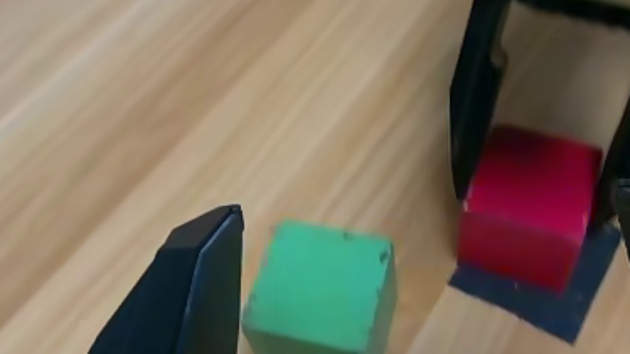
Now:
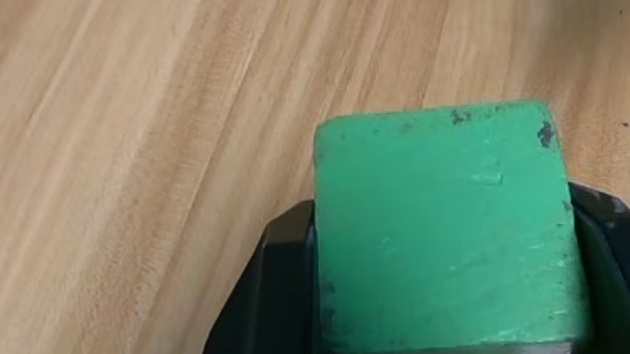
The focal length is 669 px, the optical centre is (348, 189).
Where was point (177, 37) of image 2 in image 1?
[388, 46]
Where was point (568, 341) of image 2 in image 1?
[592, 159]
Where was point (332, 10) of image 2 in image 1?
hidden
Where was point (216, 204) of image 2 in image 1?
[392, 146]
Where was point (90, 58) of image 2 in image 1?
[328, 49]
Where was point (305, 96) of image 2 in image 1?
hidden
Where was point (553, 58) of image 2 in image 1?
out of view
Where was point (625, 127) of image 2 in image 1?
out of view
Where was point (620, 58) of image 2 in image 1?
out of view
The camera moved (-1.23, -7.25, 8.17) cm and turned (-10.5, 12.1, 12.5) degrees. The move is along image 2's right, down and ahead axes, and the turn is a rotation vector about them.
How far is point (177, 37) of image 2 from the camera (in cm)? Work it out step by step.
Match in image 1: (388, 46)
Lens distortion: small
Corrected for the turn = (388, 46) rotated by (10.5, -12.1, -12.5) degrees = (196, -81)
Parallax in y = -81 - 37 = -118 px
Pixels from centre = -81 - 189 = -270 px
Depth = (focal length × move down - pixels from centre × move ahead) / parallax = (669 × (-7.25) - (-270) × 8.17) / (-118) = (-4850.25 - (-2205.9)) / (-118) = -2644.35 / (-118) = 22.4 cm
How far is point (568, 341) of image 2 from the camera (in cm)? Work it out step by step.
Match in image 1: (592, 159)
Lens distortion: small
Corrected for the turn = (592, 159) rotated by (10.5, -12.1, -12.5) degrees = (422, 2)
Parallax in y = 2 - 341 = -339 px
Pixels from centre = 2 - 189 = -187 px
Depth = (focal length × move down - pixels from centre × move ahead) / parallax = (669 × (-7.25) - (-187) × 8.17) / (-339) = (-4850.25 - (-1527.79)) / (-339) = -3322.46 / (-339) = 9.8 cm
